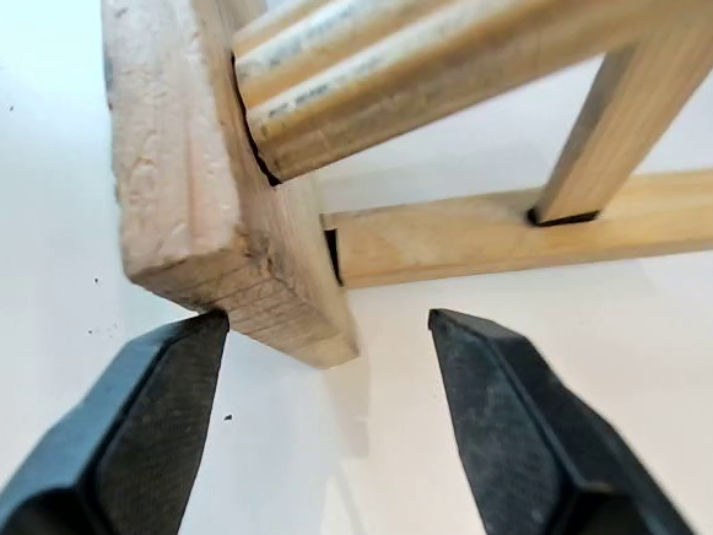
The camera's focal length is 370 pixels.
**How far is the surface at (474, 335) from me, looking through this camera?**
7.7cm.

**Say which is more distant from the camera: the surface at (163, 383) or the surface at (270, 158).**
The surface at (270, 158).

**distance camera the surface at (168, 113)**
7.7cm.

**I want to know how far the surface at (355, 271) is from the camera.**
18.1cm.

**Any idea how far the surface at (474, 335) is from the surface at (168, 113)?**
7.7cm.

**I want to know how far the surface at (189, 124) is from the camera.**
7.5cm.

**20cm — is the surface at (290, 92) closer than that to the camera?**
Yes.

